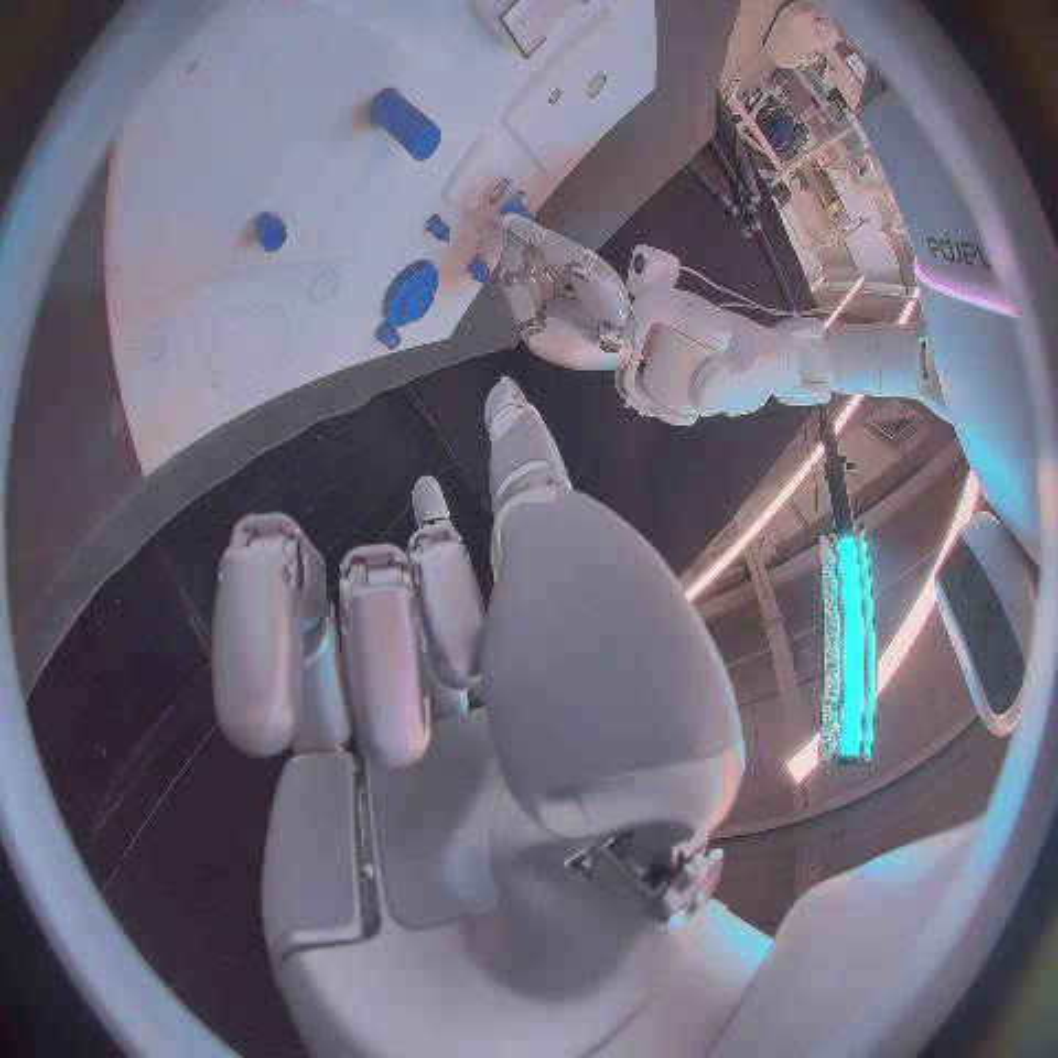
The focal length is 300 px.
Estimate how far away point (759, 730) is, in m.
2.014
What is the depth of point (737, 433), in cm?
106.5
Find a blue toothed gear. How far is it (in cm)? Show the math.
Pixel: (408, 296)
Opposite edges: (395, 325), (426, 262)
Size in pixels = √((426 - 395)² + (325 - 262)²) = 70 px
Real size ≈ 5.7 cm
Depth = focal length × real size / size in pixels = 300 × 5.7 / 70 = 24.4 cm
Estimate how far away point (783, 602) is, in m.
2.043
